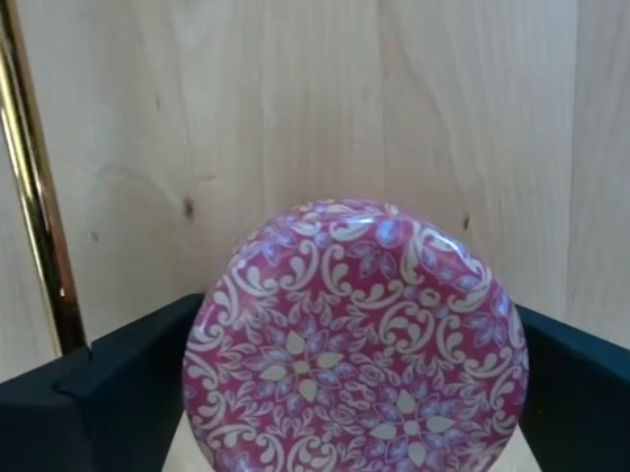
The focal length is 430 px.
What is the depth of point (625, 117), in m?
0.10
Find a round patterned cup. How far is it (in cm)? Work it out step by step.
Pixel: (357, 355)
Edges: (190, 336), (523, 336)
Size in pixels = 523 - 190 = 333 px
Real size: about 5.6 cm
Distance from the camera = focal length * real size / size in pixels = 430 * 5.6 / 333 = 7.2 cm
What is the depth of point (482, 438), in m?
0.07
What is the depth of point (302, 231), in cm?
6.7
